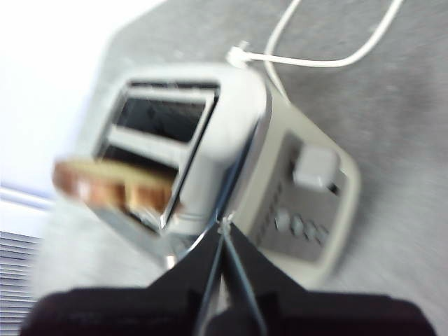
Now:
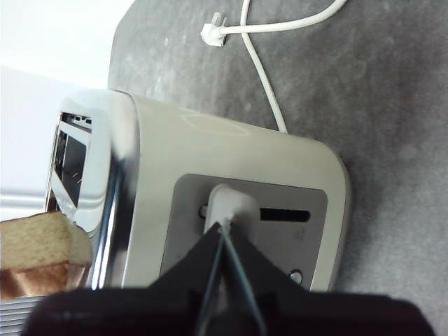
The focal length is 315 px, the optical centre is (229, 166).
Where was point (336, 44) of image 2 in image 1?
[350, 83]
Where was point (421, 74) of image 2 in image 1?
[413, 112]
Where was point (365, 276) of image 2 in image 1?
[359, 248]
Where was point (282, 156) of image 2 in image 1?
[328, 144]
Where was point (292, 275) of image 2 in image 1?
[320, 231]
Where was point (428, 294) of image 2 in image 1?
[408, 257]
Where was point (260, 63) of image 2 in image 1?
[282, 86]
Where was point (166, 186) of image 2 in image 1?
[279, 136]
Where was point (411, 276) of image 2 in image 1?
[396, 246]
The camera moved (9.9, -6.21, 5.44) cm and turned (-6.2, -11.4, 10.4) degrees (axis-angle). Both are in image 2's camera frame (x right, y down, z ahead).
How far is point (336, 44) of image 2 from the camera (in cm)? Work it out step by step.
Match in image 1: (350, 83)
Lens distortion: small
Corrected for the turn = (350, 83) rotated by (6.2, 11.4, -10.4) degrees = (412, 5)
Disparity in x = 412 − 336 = 76 px
Pixels from centre = 412 − 229 = 183 px
Depth = (focal length × move right − pixels from centre × move ahead) ÷ disparity = (315 × 9.9 − 183 × 5.44) ÷ 76 = (3118.5 − 995.52) ÷ 76 = 2122.98 ÷ 76 = 27.9 cm
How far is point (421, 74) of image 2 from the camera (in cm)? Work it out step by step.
Match in image 1: (413, 112)
Lens distortion: small
Corrected for the turn = (413, 112) rotated by (6.2, 11.4, -10.4) degrees = (498, 19)
Disparity in x = 498 − 421 = 77 px
Pixels from centre = 498 − 229 = 269 px
Depth = (focal length × move right − pixels from centre × move ahead) ÷ disparity = (315 × 9.9 − 269 × 5.44) ÷ 77 = (3118.5 − 1463.36) ÷ 77 = 1655.14 ÷ 77 = 21.5 cm
